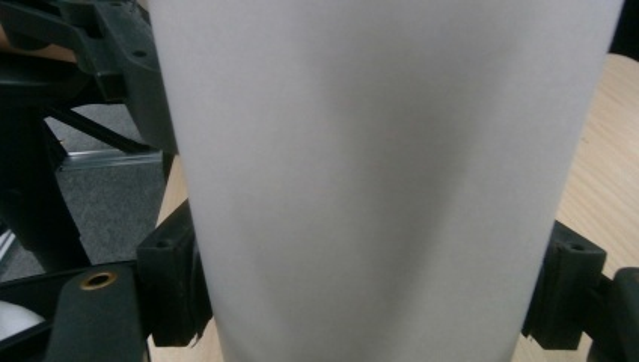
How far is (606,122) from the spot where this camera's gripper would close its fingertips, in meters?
0.363

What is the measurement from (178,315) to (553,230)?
85 millimetres

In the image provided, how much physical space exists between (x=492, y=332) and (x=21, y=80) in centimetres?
32.6

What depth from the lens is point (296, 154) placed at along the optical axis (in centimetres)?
4.5

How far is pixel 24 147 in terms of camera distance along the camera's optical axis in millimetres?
296

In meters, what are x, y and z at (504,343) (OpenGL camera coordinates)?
(0.039, -0.034, -0.069)

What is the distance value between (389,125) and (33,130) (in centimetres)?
36.6

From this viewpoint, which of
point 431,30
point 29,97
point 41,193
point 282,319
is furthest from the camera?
point 41,193

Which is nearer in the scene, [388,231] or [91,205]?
[388,231]

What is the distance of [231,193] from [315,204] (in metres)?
0.014

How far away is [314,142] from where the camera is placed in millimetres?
44

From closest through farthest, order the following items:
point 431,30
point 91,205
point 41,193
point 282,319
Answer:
point 431,30 < point 282,319 < point 41,193 < point 91,205

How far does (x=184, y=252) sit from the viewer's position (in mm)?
68

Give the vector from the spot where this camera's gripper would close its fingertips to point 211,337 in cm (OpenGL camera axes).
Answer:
(-7.0, -8.1, -7.5)

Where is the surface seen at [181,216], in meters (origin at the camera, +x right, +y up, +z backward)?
(-0.033, -0.008, -0.078)

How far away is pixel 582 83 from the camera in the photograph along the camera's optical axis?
0.046 m

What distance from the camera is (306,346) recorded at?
63 mm

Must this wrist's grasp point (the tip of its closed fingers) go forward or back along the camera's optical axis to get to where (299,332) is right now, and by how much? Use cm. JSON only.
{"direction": "back", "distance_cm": 5.1}

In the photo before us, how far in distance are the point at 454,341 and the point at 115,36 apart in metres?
0.115

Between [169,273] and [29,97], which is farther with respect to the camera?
[29,97]

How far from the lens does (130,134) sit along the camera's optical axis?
1055 millimetres

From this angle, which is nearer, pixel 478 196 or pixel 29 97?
pixel 478 196

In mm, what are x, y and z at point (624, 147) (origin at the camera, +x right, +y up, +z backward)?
(286, 32, -303)

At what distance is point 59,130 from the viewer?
108.4cm

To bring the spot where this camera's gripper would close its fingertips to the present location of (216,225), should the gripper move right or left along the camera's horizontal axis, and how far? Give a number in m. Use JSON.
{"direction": "left", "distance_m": 0.027}

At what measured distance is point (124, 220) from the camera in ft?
2.805

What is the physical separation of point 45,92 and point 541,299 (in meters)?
0.325
